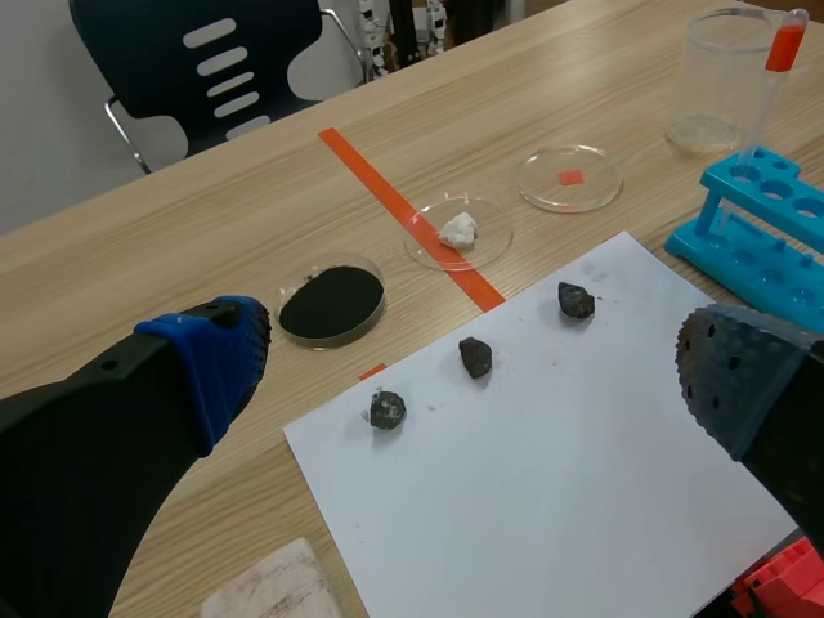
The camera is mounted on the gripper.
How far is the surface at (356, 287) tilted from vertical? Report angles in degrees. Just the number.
87
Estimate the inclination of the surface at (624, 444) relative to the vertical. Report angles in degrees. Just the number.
90
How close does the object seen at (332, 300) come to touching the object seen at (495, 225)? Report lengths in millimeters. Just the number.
27
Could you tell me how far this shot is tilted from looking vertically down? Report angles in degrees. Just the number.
41
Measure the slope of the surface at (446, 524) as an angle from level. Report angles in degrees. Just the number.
1
